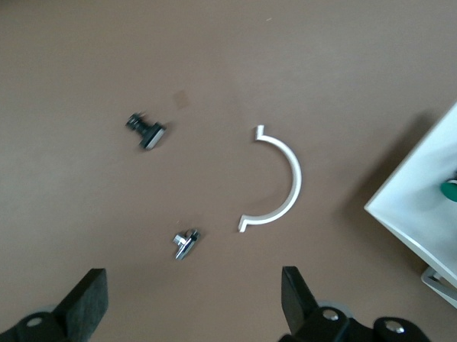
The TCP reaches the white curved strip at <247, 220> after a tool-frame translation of 6.8 cm right, 7.4 cm down and 36.2 cm forward.
